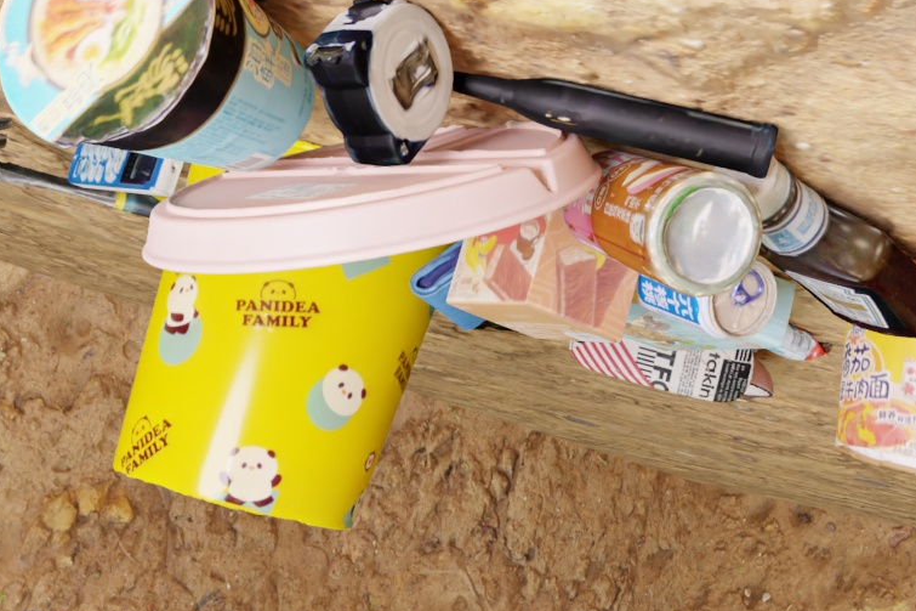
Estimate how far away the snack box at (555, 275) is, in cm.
70.2
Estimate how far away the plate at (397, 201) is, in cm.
56.1
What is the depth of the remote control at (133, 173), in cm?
90.1
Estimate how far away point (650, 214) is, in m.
0.535
